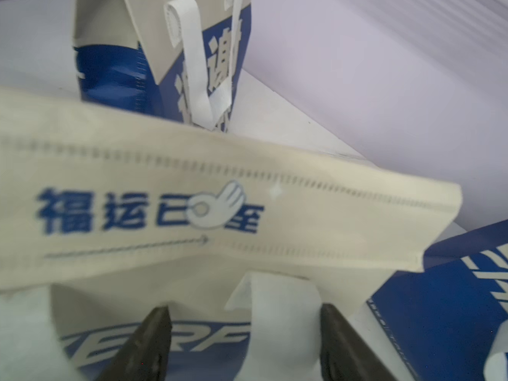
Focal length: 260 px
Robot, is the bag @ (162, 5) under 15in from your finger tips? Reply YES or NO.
YES.
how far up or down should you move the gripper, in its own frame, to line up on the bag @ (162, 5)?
Up: 4.1in.
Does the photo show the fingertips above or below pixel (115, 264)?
Below.
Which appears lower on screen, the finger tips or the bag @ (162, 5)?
The finger tips.
